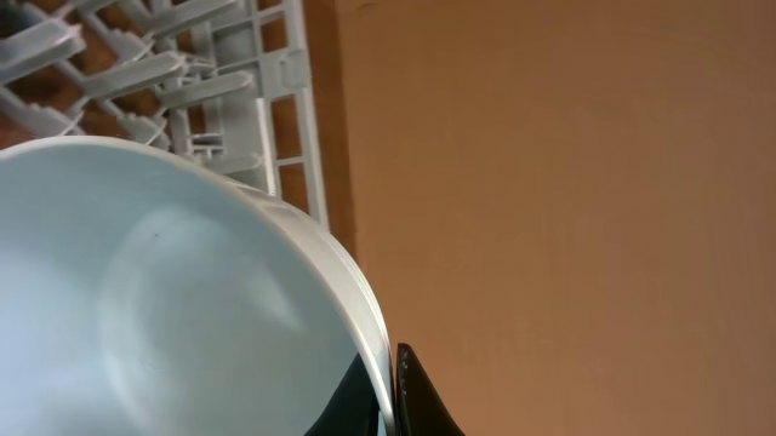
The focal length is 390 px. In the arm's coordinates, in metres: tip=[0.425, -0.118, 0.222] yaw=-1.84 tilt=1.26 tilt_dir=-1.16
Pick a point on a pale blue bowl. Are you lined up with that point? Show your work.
Pale blue bowl: pixel (158, 302)
Going straight down, the gripper lands at: (184, 346)
Error right in the image ≈ -0.006 m
Error up in the image ≈ 0.013 m
Image right, in the arm's axes = (cos(yaw), sin(yaw)) = (cos(-1.84), sin(-1.84)) = (-0.266, -0.964)
Image up, in the arm's axes = (-sin(yaw), cos(yaw)) = (0.964, -0.266)
Move = error right × image right + error up × image up = -0.006 × (-0.266, -0.964) + 0.013 × (0.964, -0.266) = (0.014, 0.002) m
Target = tip + move = (0.425, -0.118) + (0.014, 0.002) = (0.439, -0.116) m
Distance to move = √(0.014² + 0.002²) = 0.014 m
Lined up (within 0.02 m)? 0.014 < 0.02, so yes
